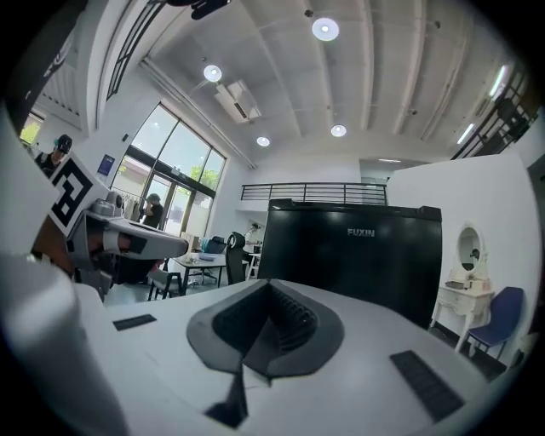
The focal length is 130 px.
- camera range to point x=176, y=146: 3.5 metres
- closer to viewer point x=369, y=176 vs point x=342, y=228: Point x=342, y=228
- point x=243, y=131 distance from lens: 5.4 metres
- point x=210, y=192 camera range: 5.1 metres
